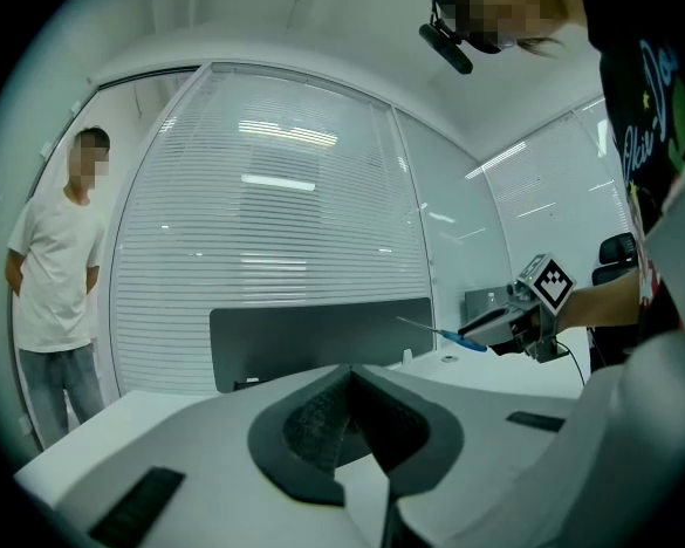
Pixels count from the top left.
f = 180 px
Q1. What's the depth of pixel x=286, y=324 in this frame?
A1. 477 mm

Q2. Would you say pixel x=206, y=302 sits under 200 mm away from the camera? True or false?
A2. False

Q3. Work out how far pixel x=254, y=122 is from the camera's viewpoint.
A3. 579 mm

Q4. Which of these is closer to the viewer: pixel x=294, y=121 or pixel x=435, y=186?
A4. Pixel x=294, y=121

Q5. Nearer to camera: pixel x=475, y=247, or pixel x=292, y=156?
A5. Pixel x=292, y=156

